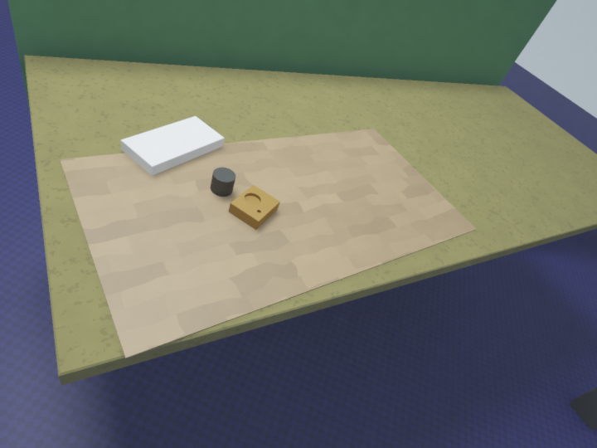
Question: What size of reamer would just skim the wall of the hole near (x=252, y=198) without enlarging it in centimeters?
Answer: 2.7 cm

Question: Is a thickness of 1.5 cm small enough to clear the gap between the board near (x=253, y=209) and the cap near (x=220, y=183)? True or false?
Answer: true

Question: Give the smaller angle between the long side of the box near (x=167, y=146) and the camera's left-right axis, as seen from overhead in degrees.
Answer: 52°

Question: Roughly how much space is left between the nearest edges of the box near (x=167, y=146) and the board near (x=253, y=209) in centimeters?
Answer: 11.9 cm

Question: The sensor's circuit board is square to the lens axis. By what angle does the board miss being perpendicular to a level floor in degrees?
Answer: 43°

